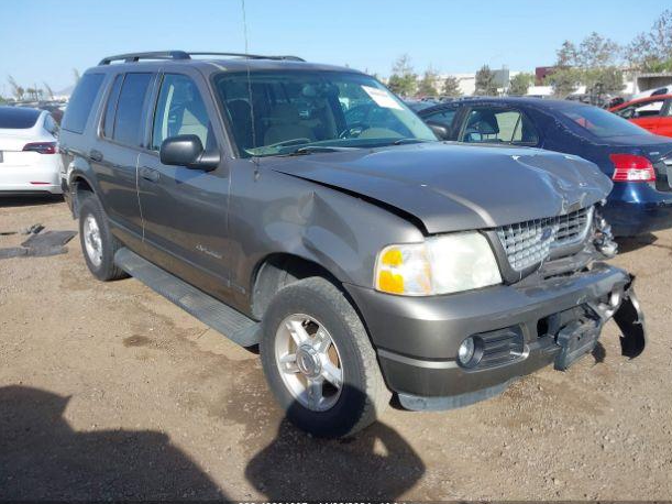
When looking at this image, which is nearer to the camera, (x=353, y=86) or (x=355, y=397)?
(x=355, y=397)

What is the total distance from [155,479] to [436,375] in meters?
1.42

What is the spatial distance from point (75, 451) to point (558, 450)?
8.12ft

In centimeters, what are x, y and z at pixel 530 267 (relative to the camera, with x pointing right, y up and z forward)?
(92, -8, 266)

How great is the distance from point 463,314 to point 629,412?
1.56m

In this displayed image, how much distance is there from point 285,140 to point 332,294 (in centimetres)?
121

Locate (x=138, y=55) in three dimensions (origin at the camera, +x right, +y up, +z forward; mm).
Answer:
(-1688, 1674, 4774)

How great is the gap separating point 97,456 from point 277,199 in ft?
5.22

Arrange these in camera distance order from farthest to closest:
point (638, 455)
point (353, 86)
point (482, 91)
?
point (482, 91), point (353, 86), point (638, 455)

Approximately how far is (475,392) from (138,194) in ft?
9.43

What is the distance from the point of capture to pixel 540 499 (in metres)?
2.54

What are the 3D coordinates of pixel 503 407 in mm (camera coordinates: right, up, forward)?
(969, -902, 3261)

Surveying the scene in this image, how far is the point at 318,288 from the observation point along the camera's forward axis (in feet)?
8.87

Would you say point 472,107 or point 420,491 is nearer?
point 420,491

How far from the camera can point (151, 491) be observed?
2.58m

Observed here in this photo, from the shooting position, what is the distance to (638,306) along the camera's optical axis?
3.18m

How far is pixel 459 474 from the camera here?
8.87 ft

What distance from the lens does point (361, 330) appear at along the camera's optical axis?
2.58m

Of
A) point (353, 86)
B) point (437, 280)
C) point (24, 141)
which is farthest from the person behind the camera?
point (24, 141)

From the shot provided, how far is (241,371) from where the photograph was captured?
369cm

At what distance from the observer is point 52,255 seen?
6406mm

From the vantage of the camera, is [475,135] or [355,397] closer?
[355,397]

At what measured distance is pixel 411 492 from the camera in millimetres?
2590
